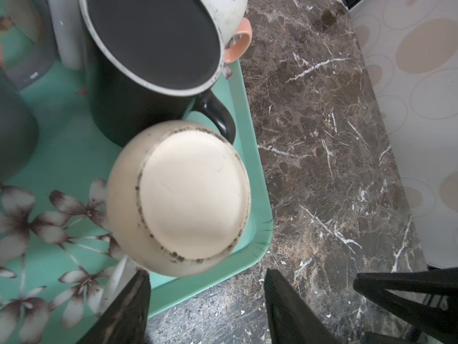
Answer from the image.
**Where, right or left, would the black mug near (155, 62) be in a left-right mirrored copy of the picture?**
right

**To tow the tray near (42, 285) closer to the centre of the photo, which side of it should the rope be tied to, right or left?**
right

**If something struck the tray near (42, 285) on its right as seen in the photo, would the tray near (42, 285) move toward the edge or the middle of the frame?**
the edge

